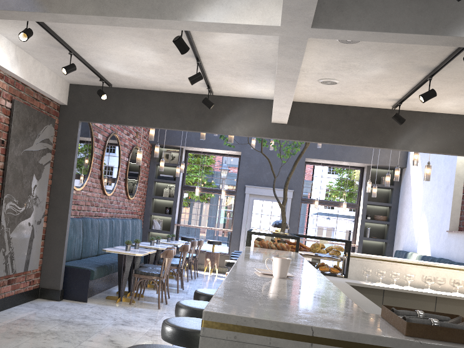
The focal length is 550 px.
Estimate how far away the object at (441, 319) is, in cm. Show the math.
Endpoints: (403, 319), (463, 320)
True span ≈ 18.0 cm
Span in pixels = sqrt((463 - 403)^2 + (320 - 319)^2) = 60 px
Depth = focal length * true span / span in pixels = 550 * 18.0 / 60 = 165.0 cm
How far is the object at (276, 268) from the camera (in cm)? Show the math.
Endpoints: (256, 272), (292, 275)
True span ≈ 18.0 cm
Span in pixels = sqrt((292 - 256)^2 + (275 - 272)^2) = 36 px
Depth = focal length * true span / span in pixels = 550 * 18.0 / 36 = 275.0 cm
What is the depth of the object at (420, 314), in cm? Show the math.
Endpoints: (392, 311), (450, 318)
True span ≈ 17.9 cm
Span in pixels = sqrt((450 - 392)^2 + (318 - 311)^2) = 58 px
Depth = focal length * true span / span in pixels = 550 * 17.9 / 58 = 169.7 cm
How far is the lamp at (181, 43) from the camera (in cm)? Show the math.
Endpoints: (176, 36), (186, 53)
True span ≈ 16.2 cm
Span in pixels = sqrt((186 - 176)^2 + (53 - 36)^2) = 20 px
Depth = focal length * true span / span in pixels = 550 * 16.2 / 20 = 445.5 cm
